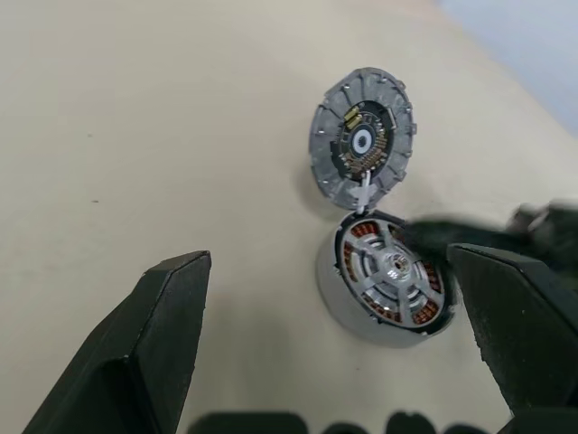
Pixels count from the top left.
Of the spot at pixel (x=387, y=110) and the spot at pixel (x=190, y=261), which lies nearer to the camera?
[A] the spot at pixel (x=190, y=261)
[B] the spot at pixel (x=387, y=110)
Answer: [A] the spot at pixel (x=190, y=261)
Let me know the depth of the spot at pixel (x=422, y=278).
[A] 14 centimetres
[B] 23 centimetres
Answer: [B] 23 centimetres
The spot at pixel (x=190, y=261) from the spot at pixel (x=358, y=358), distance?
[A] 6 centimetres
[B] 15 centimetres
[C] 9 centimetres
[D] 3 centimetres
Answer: [B] 15 centimetres
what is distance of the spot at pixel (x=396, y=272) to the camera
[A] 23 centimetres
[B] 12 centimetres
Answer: [A] 23 centimetres
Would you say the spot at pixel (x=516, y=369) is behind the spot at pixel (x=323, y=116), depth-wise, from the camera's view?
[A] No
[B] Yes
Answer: [A] No
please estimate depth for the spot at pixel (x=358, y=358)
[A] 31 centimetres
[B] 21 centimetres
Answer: [B] 21 centimetres
